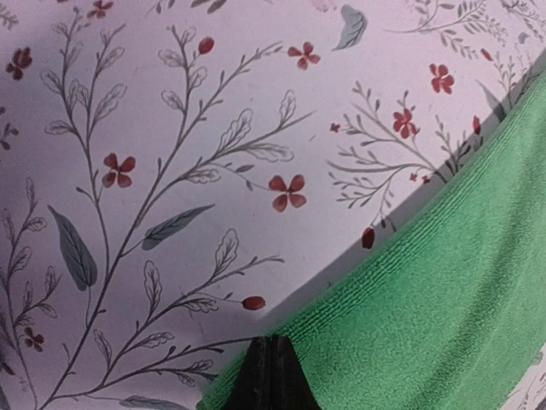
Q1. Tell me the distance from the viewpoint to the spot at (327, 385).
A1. 10.0 centimetres

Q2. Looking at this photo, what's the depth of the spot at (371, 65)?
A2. 10.8 centimetres

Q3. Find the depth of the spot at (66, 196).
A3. 9.2 centimetres

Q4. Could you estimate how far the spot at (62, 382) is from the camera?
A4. 9.0 centimetres

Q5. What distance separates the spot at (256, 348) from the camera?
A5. 8.2 centimetres

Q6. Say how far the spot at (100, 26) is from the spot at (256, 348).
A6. 13.8 centimetres

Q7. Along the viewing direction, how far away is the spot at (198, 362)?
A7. 9.8 centimetres

